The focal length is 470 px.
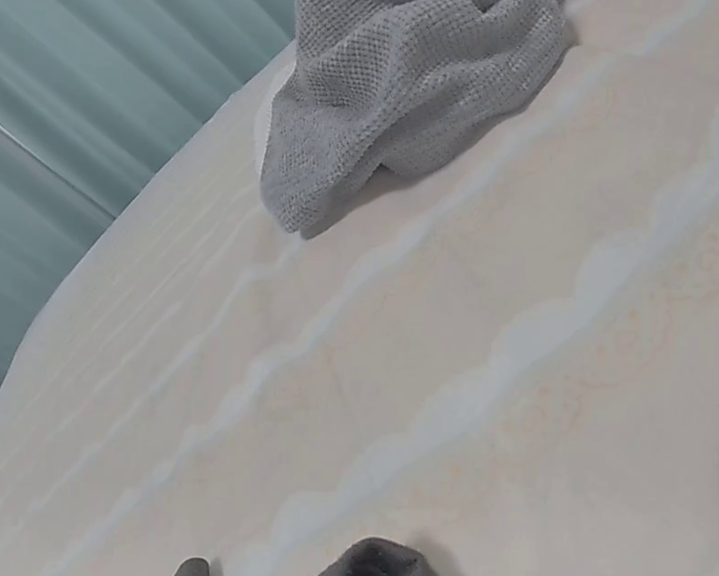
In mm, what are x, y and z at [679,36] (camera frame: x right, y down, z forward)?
(128, -106, 160)

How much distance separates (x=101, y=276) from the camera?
667mm

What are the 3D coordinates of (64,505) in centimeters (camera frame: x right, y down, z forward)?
(-19.6, 13.7, 25.4)

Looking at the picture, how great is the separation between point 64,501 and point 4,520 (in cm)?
16.3

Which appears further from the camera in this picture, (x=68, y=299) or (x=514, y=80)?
(x=68, y=299)

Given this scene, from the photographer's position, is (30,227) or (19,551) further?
(30,227)

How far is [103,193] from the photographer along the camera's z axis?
1.429 meters

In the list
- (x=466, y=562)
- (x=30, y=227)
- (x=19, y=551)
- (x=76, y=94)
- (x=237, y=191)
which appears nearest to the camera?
(x=466, y=562)

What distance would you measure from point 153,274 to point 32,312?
1.595 metres

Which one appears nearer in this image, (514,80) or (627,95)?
(627,95)

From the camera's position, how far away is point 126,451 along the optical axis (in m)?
0.235

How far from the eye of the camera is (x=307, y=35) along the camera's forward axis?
221 mm

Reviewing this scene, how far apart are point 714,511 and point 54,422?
477mm

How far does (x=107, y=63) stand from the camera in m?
1.225

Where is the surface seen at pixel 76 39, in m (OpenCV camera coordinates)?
(-0.795, -0.738, 1.167)

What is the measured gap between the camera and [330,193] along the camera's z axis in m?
0.219

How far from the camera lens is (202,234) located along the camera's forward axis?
1.282ft

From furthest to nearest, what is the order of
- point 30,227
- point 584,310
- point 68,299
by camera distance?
point 30,227
point 68,299
point 584,310

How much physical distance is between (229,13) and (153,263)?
1.094m

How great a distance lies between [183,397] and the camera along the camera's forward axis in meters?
0.227

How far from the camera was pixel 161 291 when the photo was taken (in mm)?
376

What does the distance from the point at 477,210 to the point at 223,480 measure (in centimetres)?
13.8

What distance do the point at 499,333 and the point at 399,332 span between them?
0.121 feet
